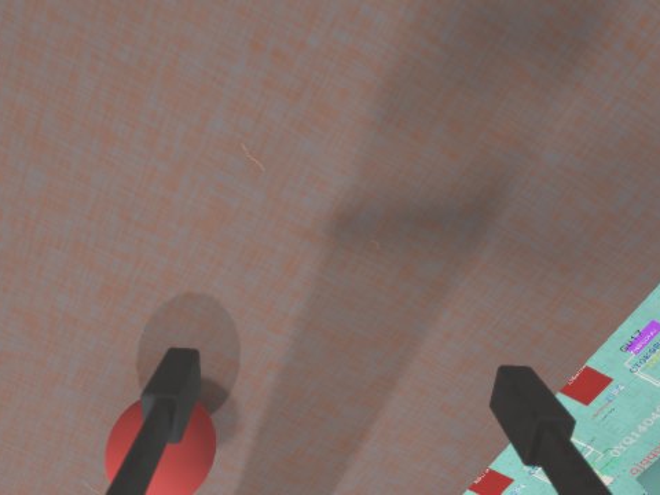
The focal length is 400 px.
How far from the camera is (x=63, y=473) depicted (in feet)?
0.945

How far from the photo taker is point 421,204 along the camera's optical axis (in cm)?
23.6

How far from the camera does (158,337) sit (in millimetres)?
254

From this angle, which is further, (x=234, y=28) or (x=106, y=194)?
(x=106, y=194)

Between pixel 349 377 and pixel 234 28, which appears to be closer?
pixel 234 28

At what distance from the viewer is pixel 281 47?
20.3 centimetres

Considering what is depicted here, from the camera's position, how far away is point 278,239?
237 millimetres

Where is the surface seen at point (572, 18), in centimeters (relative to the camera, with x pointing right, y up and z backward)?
(11.8, 11.2, -20.9)

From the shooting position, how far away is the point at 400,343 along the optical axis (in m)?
0.266

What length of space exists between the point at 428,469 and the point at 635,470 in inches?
48.70

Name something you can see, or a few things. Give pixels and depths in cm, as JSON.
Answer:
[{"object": "ball", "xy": [176, 459], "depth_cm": 21.6}]

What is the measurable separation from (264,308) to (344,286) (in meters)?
0.053

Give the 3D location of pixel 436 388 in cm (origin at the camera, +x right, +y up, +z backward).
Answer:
(7.1, -9.5, -27.9)

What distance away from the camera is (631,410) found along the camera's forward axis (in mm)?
1108

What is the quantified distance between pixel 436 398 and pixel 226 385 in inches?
5.69

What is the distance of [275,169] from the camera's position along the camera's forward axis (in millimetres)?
223

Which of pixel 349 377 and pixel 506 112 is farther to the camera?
pixel 349 377

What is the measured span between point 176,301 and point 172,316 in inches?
0.46
